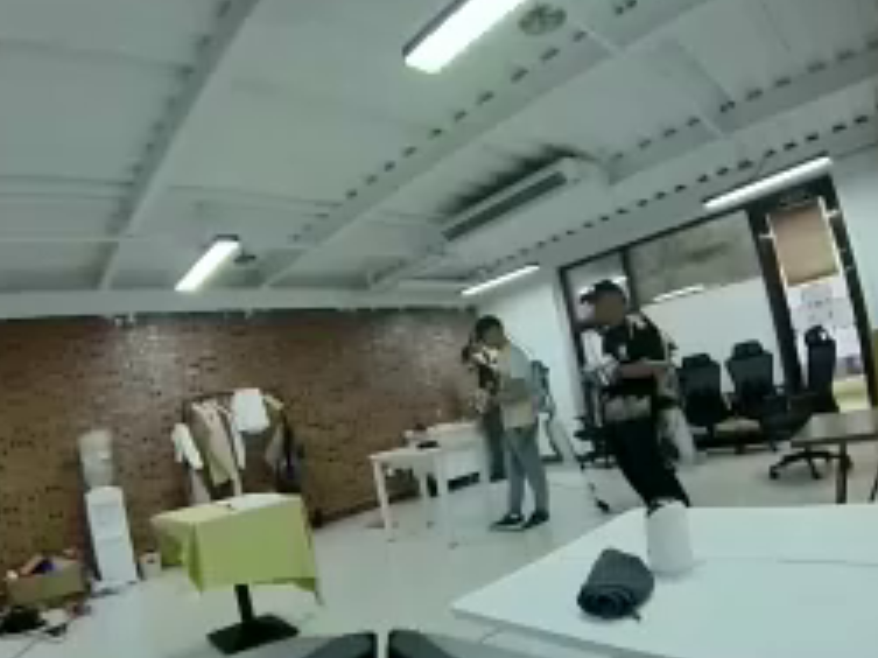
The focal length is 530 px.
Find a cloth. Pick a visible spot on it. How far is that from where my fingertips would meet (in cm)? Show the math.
Where the fingertips would meet: at (357, 630), depth ≈ 10.7 cm
Cloth: at (246, 540), depth ≈ 241.2 cm
Ahead = object depth - fingertip depth = 241.2 - 10.7 = 230.5 cm
Right of the fingertips ≈ -67.5 cm
Down from the fingertips ≈ 70.6 cm
Distance = sqrt(ahead^2 + right^2 + down^2) = sqrt(230.5^2 + (-67.5)^2 + 70.6^2) = 250.3 cm
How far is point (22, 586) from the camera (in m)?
3.42
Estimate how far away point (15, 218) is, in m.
3.29
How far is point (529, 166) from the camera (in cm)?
418.2
